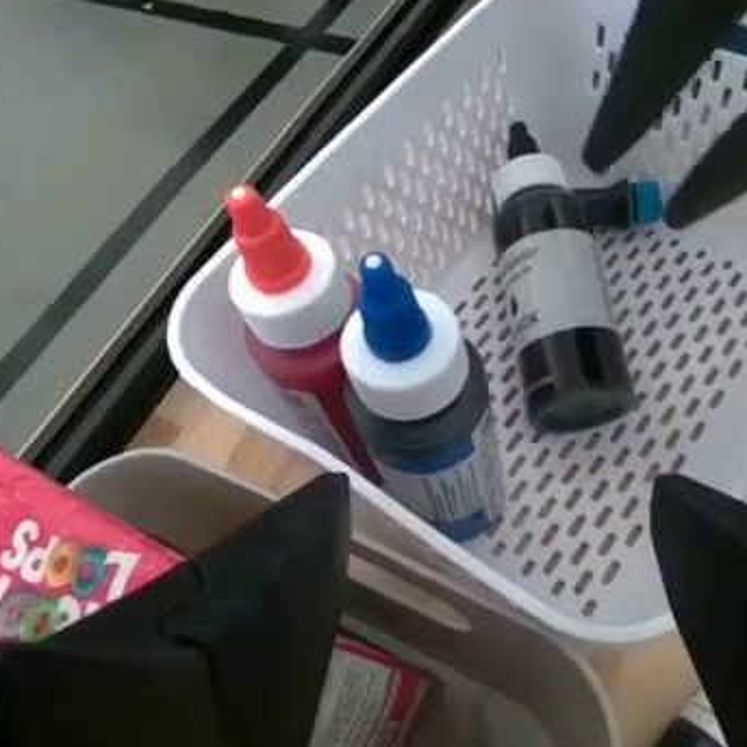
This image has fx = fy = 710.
From the camera's view, compared with the red-capped bottle seen at column 274, row 296, is the black bottle seen at column 559, row 283 right or left?

right

Which way must the black bottle seen at column 559, row 283 move to reach the blue-capped bottle seen at column 415, row 394, left or right?

left

What is the depth of the blue-capped bottle seen at column 415, row 394 relative to the black bottle seen at column 559, row 283, as seen from the camera: farther or closer?

closer

With the black bottle seen at column 559, row 283 as the destination, does the red-capped bottle seen at column 274, row 296 travel closer to the camera or farther from the camera?

farther

